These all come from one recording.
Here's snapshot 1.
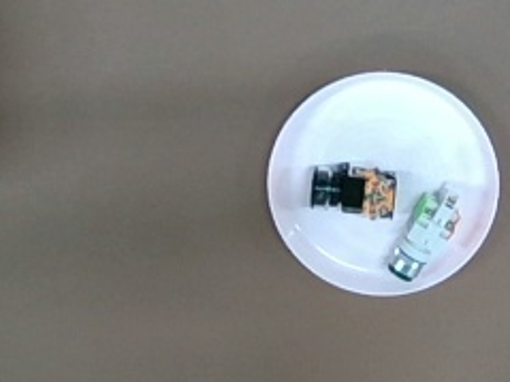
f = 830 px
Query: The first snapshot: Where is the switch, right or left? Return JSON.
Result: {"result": "right"}
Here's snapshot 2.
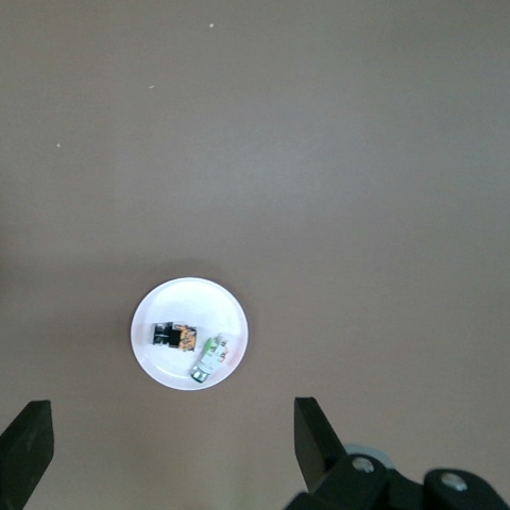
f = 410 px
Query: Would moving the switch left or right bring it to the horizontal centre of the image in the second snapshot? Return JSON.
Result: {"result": "right"}
